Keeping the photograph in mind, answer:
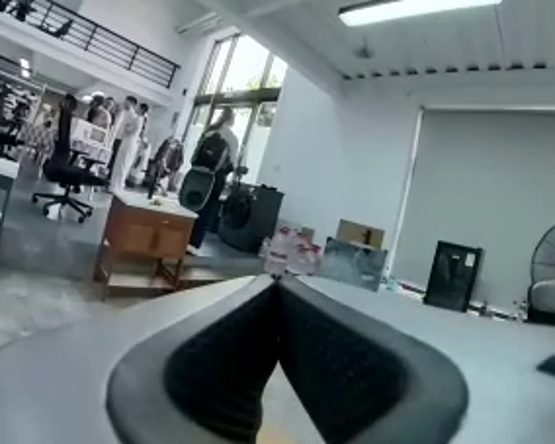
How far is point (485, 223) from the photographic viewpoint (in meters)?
2.907

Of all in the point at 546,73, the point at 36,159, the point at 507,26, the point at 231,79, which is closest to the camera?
the point at 507,26

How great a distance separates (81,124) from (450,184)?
4629 mm

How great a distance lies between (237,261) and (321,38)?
2740mm

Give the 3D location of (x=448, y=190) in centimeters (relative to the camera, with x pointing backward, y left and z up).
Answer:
(-316.3, -196.9, 27.6)

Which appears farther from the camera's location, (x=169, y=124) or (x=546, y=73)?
(x=169, y=124)

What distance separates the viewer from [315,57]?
3.306 metres

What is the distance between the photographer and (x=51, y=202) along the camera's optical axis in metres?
2.595

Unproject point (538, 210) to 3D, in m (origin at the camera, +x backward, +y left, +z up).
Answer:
(-2.556, -2.696, -0.052)

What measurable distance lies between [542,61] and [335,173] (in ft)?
9.265

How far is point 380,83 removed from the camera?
11.577 feet

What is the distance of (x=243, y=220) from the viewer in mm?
3921

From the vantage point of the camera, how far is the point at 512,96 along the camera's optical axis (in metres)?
2.520

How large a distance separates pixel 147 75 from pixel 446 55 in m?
5.767

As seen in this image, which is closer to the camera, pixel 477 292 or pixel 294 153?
pixel 477 292

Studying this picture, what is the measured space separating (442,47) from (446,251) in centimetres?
203.5

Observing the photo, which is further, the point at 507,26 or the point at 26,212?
the point at 26,212

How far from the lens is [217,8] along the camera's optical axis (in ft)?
7.497

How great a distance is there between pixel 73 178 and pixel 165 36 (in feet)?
15.368

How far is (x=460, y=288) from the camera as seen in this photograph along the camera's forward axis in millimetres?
2409

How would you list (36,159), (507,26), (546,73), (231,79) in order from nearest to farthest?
1. (507,26)
2. (546,73)
3. (36,159)
4. (231,79)

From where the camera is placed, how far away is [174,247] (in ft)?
7.753

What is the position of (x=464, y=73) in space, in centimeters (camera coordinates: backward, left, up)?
(-279.5, -221.6, 160.1)
